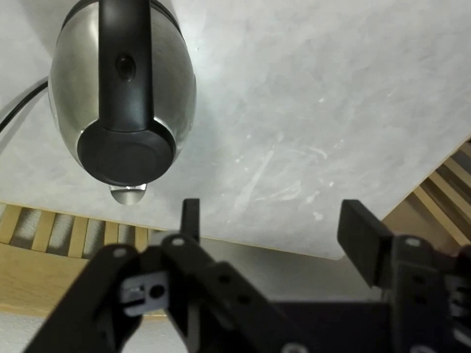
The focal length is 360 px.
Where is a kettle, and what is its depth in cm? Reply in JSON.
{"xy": [120, 79], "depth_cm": 25.6}
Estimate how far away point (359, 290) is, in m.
1.005
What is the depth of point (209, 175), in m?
0.650
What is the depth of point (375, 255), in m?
0.133
